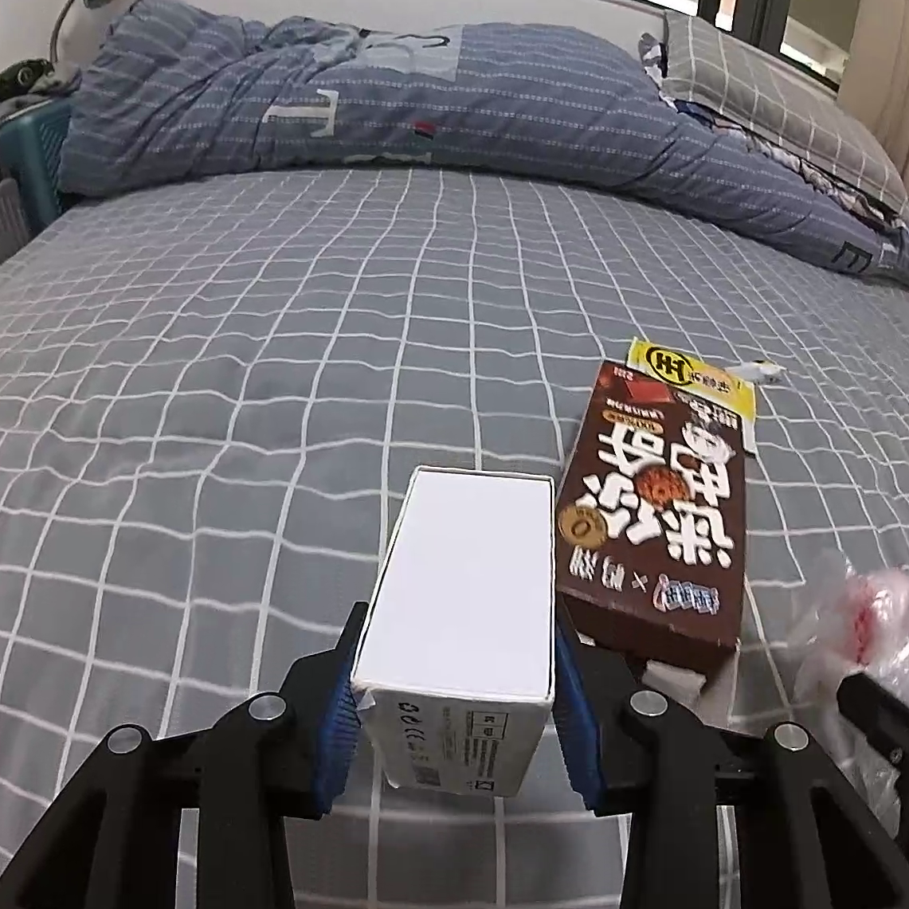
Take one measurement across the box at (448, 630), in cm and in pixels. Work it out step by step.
Actual size ≈ 3.9 cm
Edge pixels: (365, 623), (553, 639)
Size in the image = √((553 − 365)² + (639 − 623)²) = 189 px
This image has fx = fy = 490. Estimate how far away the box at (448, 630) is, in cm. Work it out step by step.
Depth = focal length × actual size / size in the image = 490 × 3.9 / 189 = 10.1 cm
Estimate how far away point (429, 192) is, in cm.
60.6
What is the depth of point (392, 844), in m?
0.143
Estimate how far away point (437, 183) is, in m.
0.640
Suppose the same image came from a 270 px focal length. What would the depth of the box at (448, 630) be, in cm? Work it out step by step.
Depth = focal length × actual size / size in the image = 270 × 3.9 / 189 = 5.6 cm
